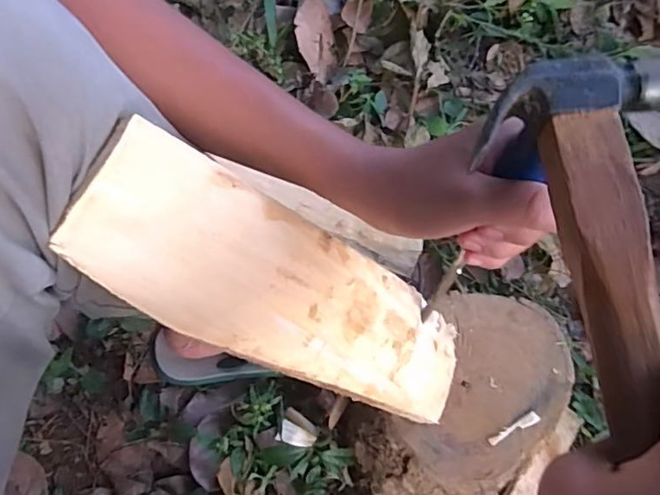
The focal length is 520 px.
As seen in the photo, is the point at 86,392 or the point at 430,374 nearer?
the point at 430,374

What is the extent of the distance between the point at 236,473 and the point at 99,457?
0.503 feet

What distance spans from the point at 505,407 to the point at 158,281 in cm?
36.6

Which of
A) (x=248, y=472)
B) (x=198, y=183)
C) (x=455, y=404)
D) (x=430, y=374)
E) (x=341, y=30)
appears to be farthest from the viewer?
(x=341, y=30)

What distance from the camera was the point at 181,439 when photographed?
1.858 feet

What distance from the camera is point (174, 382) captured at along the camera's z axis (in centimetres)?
59.3

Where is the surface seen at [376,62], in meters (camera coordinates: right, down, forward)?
(0.069, -0.272, 0.763)

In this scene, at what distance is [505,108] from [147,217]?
0.166m

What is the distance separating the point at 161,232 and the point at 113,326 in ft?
1.268

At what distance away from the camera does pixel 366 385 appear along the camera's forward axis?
1.232 ft

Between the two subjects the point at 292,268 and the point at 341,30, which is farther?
the point at 341,30

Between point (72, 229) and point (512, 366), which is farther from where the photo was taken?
point (512, 366)

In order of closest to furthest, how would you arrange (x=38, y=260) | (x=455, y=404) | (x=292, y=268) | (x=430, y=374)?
(x=38, y=260)
(x=292, y=268)
(x=430, y=374)
(x=455, y=404)

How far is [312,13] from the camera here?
74.0 centimetres

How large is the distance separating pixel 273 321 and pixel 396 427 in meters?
0.233

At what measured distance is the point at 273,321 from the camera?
1.005 ft

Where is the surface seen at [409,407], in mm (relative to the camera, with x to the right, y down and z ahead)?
(65, 131, 425)

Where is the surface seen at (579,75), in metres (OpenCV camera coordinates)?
(0.104, -0.071, 0.215)

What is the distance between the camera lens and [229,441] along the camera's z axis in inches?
21.57

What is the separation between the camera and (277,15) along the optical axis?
0.746 metres

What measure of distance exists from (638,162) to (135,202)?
2.442 feet

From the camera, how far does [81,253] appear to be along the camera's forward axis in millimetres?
232

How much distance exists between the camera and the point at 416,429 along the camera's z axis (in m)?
0.481
